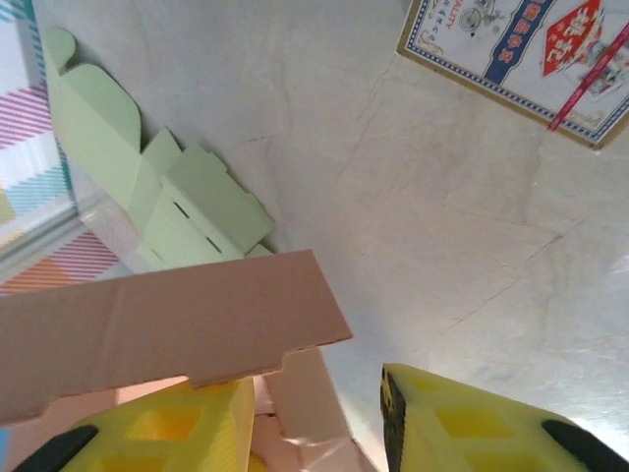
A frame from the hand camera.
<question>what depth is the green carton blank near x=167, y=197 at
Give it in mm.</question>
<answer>366 mm.</answer>
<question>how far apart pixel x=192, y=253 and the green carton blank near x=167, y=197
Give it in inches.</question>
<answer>2.8 in.</answer>
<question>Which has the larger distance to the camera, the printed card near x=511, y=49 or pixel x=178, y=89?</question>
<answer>Pixel x=178, y=89.</answer>
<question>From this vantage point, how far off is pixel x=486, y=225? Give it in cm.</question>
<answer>20.7 cm.</answer>
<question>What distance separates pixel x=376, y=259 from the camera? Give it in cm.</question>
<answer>27.6 cm.</answer>
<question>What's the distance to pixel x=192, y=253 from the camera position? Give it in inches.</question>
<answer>16.2 in.</answer>
